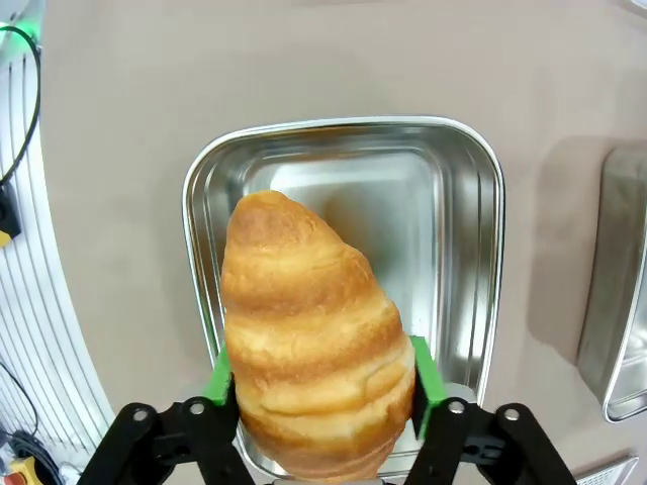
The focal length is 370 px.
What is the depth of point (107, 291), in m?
0.21
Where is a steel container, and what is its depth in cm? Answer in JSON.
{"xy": [485, 202], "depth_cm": 14.3}
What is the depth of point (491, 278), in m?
0.14
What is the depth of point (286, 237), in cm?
9.7
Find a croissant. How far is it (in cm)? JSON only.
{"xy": [314, 334], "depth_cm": 9.4}
